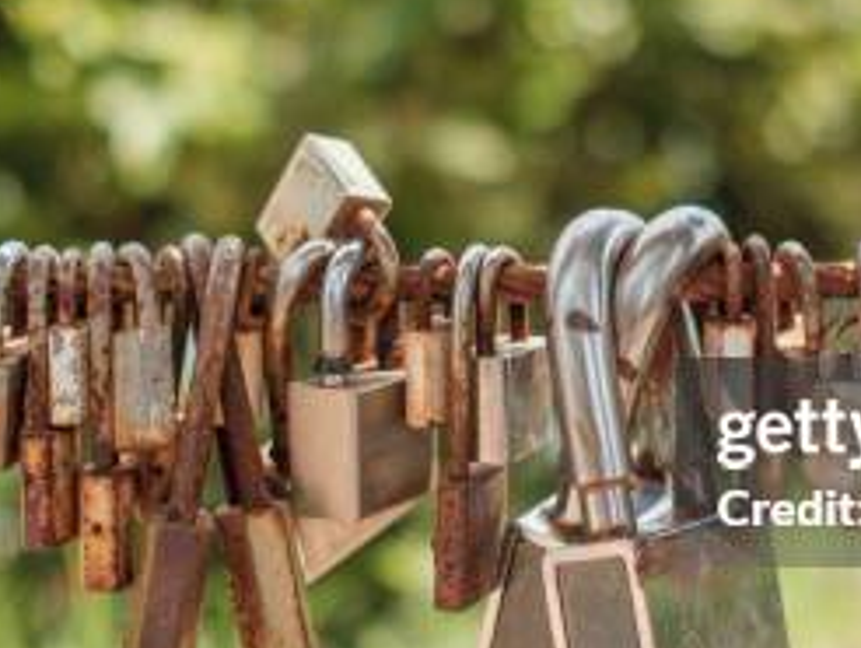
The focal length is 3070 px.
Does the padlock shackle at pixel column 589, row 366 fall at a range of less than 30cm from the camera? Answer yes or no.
no

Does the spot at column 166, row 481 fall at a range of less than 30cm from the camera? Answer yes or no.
no

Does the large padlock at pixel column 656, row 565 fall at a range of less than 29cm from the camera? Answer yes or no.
no

